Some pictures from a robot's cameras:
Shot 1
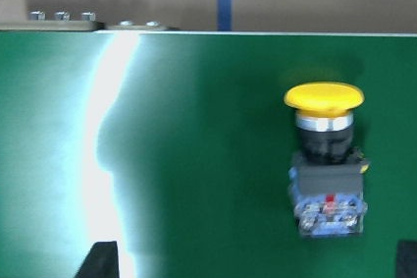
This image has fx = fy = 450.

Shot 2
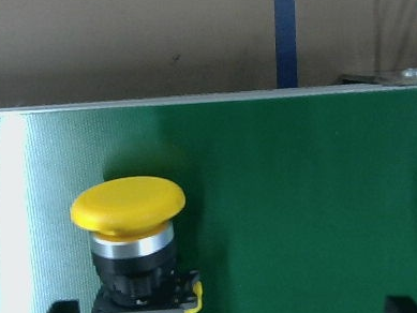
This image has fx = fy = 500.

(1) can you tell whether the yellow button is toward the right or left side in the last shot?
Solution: Left
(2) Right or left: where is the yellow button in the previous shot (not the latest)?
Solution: Right
